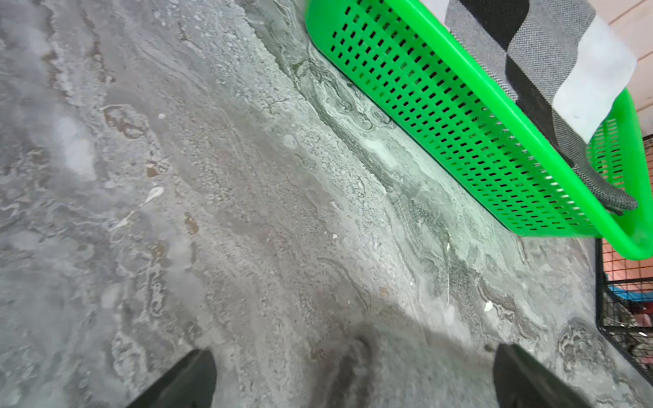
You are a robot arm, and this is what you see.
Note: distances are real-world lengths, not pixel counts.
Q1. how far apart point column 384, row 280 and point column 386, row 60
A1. 14.7 centimetres

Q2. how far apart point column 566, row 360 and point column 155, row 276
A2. 35.9 centimetres

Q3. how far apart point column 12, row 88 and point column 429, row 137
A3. 25.2 centimetres

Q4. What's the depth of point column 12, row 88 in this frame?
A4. 15.4 centimetres

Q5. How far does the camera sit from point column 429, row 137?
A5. 24.2 centimetres

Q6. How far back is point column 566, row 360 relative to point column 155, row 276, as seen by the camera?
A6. 11.8 centimetres

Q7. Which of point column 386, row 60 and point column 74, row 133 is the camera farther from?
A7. point column 386, row 60

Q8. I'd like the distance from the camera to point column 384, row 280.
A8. 21.3 centimetres

